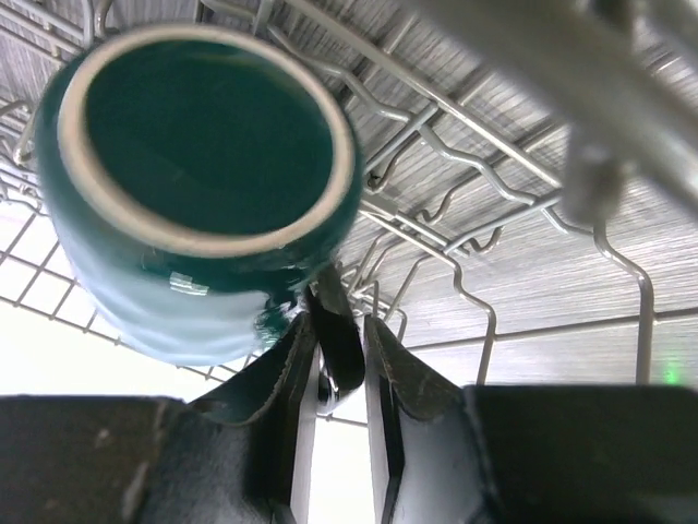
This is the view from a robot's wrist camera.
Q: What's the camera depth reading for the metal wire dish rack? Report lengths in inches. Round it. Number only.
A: 9
